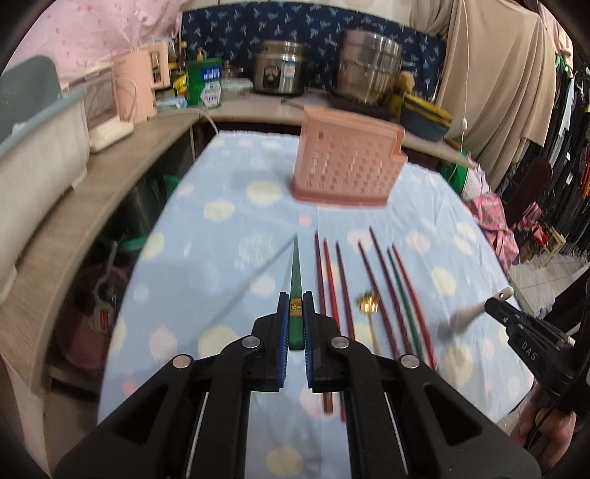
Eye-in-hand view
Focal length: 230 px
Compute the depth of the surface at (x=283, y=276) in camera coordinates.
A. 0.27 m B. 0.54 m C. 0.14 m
A

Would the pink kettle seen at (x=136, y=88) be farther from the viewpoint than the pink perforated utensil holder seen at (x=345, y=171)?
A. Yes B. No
A

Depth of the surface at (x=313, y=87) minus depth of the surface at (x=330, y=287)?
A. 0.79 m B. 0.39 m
A

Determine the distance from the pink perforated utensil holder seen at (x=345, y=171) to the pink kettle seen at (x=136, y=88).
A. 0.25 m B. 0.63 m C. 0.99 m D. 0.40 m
B

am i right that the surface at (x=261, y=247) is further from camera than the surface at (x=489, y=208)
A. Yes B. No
B

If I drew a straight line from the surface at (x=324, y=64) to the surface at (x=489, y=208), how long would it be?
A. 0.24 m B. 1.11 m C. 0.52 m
B

